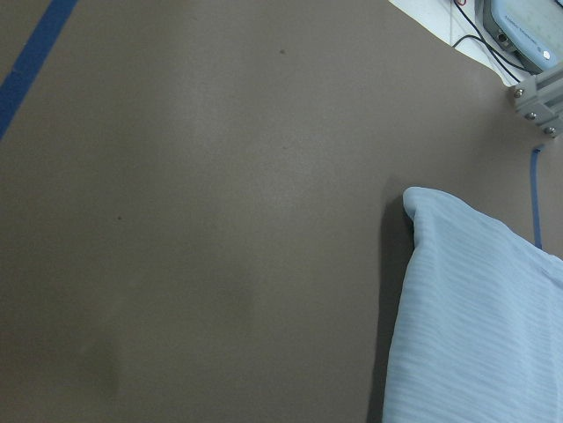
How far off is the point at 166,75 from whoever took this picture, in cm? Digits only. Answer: 22.6
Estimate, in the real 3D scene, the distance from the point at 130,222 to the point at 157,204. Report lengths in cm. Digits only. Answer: 1.6
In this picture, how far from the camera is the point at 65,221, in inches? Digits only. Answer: 7.1
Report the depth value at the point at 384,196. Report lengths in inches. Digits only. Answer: 11.3
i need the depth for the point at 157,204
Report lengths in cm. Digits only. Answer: 20.3
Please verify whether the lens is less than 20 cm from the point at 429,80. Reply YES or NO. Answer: NO
